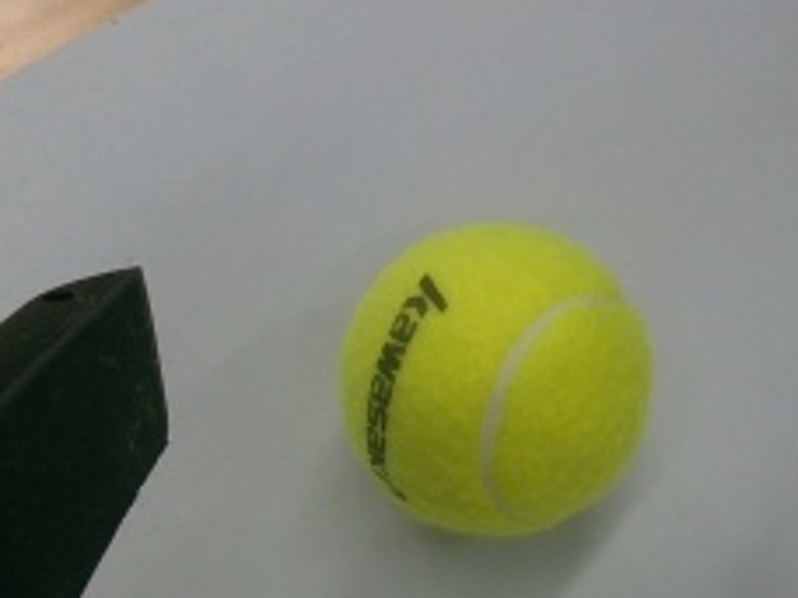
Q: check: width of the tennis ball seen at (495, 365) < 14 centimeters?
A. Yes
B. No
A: A. Yes
